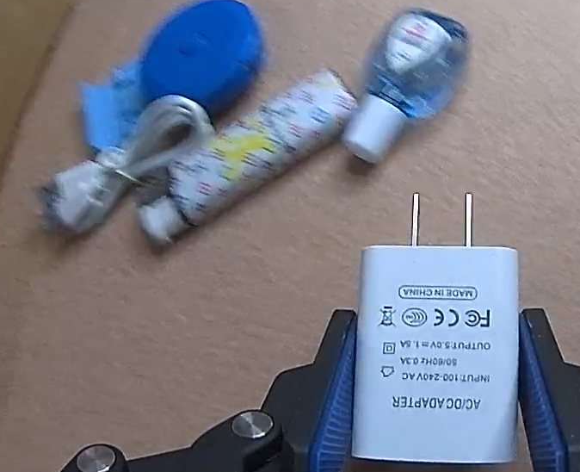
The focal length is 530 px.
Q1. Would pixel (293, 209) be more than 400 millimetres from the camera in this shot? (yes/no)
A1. No

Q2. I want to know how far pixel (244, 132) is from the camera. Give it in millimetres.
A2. 177

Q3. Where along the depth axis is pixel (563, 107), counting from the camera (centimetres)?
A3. 15.5

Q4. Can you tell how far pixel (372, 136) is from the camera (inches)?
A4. 6.3

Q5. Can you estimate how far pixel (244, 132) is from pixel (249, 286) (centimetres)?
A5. 5.1

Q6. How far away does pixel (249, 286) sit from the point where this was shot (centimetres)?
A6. 17.0

